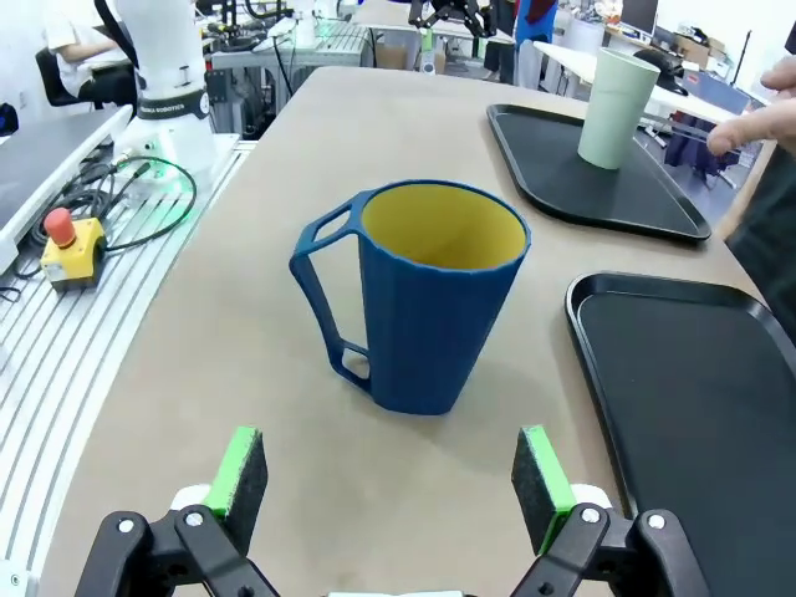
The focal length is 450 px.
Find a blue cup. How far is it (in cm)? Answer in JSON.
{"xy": [429, 311], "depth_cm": 18.7}
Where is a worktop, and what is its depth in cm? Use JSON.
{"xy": [224, 311], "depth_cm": 30.5}
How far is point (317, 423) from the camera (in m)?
0.25
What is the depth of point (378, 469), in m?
0.23
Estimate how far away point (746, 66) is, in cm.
273.4
